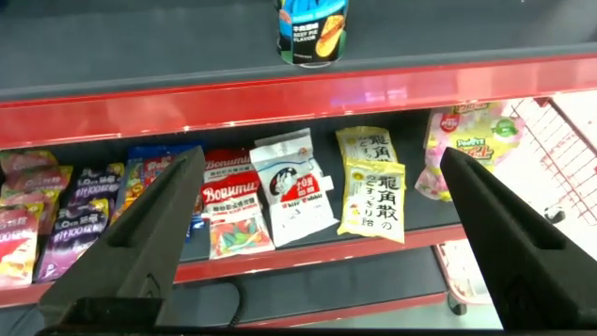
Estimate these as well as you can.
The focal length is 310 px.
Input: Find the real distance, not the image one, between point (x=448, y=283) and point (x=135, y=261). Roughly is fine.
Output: 109 centimetres
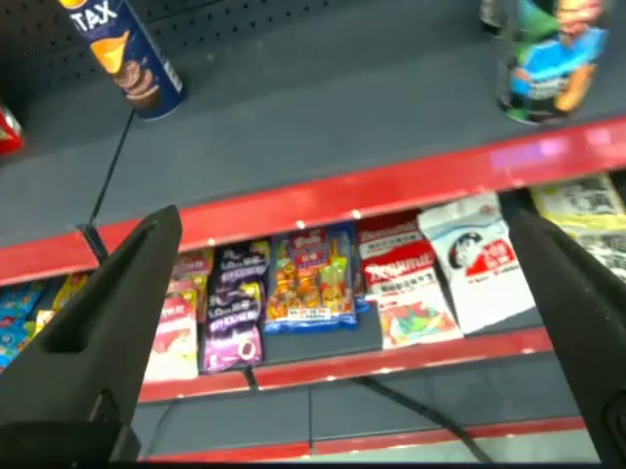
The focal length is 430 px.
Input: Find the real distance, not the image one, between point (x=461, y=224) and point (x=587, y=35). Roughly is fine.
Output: 47 centimetres
